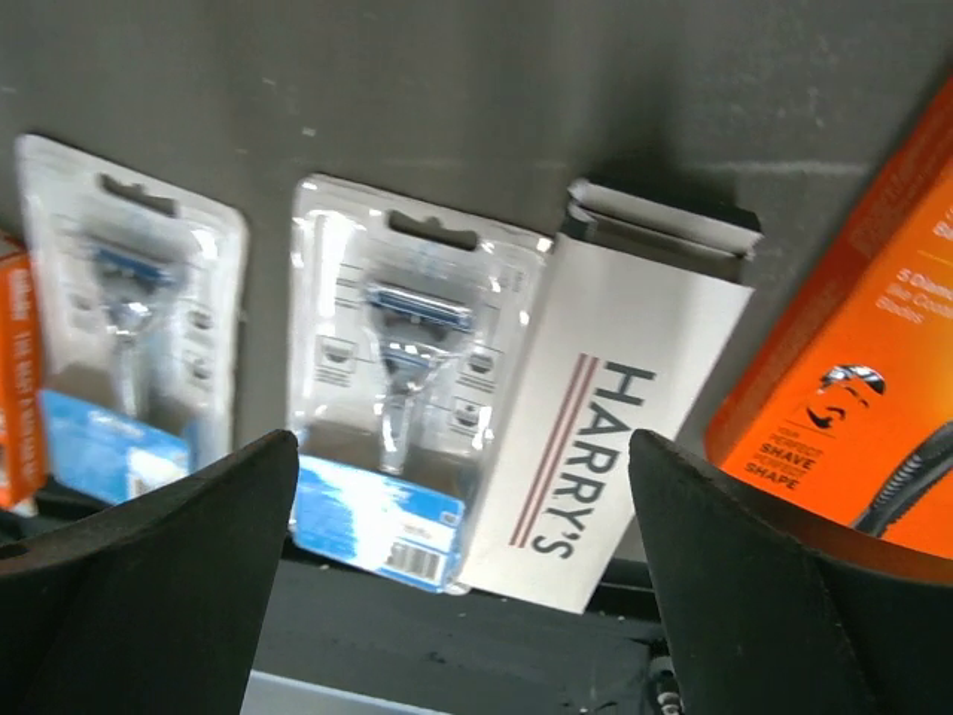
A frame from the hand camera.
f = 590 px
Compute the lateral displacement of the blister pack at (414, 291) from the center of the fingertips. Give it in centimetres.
2.0 to the left
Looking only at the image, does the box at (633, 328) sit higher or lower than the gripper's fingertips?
higher
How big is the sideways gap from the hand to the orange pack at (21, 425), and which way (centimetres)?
24.1 to the left
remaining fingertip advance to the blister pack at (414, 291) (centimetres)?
8.4
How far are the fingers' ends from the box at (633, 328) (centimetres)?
6.7
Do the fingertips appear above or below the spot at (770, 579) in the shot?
above
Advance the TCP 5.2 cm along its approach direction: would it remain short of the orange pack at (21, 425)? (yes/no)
yes
